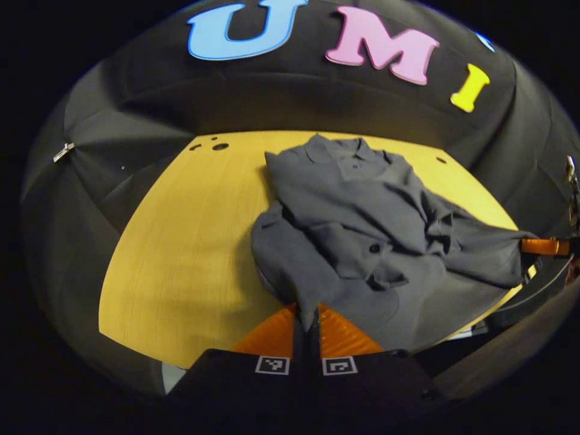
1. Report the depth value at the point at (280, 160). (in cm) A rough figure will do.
Approx. 40 centimeters
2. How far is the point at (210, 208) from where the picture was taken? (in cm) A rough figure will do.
Approx. 37 centimeters
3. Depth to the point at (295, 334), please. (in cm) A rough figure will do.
Approx. 10 centimeters
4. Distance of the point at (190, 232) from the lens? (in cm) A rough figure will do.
Approx. 32 centimeters
